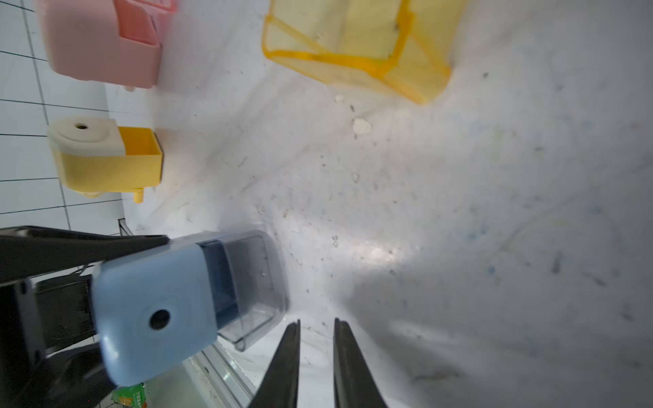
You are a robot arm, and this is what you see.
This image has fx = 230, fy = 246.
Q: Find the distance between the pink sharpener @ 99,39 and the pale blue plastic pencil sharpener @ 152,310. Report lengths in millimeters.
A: 220
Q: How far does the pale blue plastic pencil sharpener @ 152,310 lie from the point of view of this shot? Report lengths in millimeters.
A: 110
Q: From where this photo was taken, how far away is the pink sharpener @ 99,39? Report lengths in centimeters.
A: 19.1
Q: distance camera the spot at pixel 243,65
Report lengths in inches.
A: 5.3
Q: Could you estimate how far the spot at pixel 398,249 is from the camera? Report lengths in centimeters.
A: 8.7
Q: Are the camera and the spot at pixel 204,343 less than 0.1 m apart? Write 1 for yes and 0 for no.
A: 0
